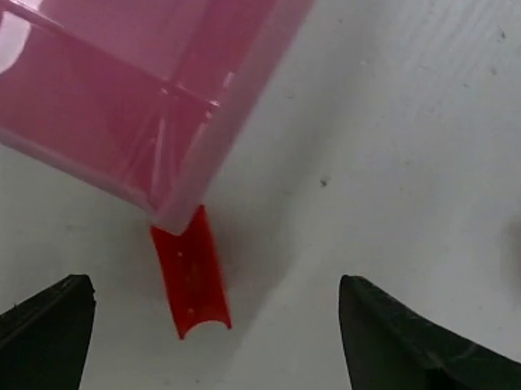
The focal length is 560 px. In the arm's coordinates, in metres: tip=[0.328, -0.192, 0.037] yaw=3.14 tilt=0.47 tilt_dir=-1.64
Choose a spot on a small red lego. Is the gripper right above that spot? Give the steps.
Small red lego: at (190, 262)
Spot straight below the gripper: (211, 259)
Gap right in the picture ≈ -0.006 m
Gap up in the picture ≈ 0.000 m
Picture right, in the arm's axes = (cos(yaw), sin(yaw)) = (cos(3.14), sin(3.14)) = (-1.000, 0.002)
Picture up, in the arm's axes = (-sin(yaw), cos(yaw)) = (-0.002, -1.000)
Move = gap right · picture right + gap up · picture up = -0.006 · (-1.000, 0.002) + 0.000 · (-0.002, -1.000) = (0.006, 0.000) m
New position = tip + move = (0.328, -0.192) + (0.006, 0.000) = (0.334, -0.192) m
Length of the move = √(0.006² + 0.000²) = 0.006 m
Lined up (within 0.02 m)? 0.006 < 0.02, so yes
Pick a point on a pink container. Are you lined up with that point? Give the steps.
Pink container: at (104, 23)
Spot straight below the gripper: (211, 259)
Gap right in the picture ≈ -0.024 m
Gap up in the picture ≈ 0.067 m
Picture right, in the arm's axes = (cos(yaw), sin(yaw)) = (cos(3.14), sin(3.14)) = (-1.000, 0.002)
Picture up, in the arm's axes = (-sin(yaw), cos(yaw)) = (-0.002, -1.000)
Move = gap right · picture right + gap up · picture up = -0.024 · (-1.000, 0.002) + 0.067 · (-0.002, -1.000) = (0.024, -0.067) m
New position = tip + move = (0.328, -0.192) + (0.024, -0.067) = (0.352, -0.259) m
Length of the move = √(0.024² + (-0.067)²) = 0.071 m
Lined up (within 0.02 m)? 0.071 ≥ 0.02, so no
